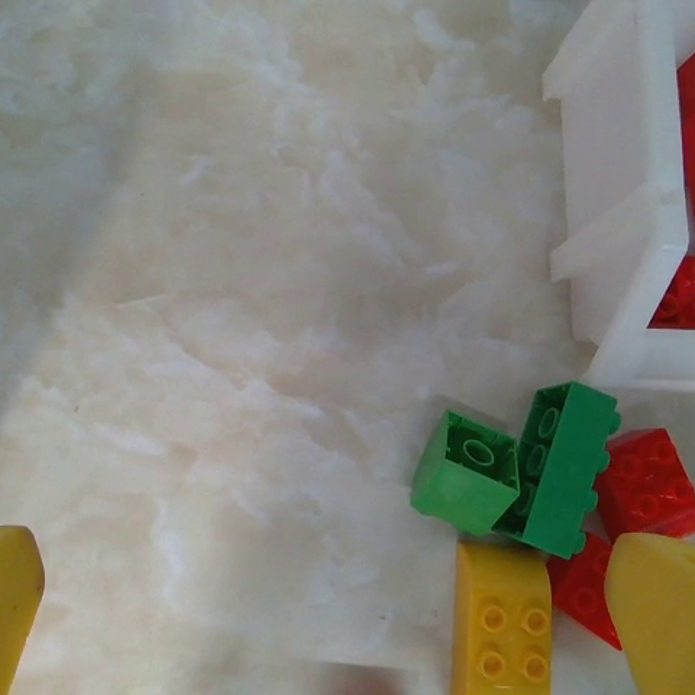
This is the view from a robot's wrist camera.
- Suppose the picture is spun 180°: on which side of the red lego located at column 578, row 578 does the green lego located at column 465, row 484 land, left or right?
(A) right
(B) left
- (A)
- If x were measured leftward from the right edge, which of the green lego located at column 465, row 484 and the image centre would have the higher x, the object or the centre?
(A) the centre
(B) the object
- (A)
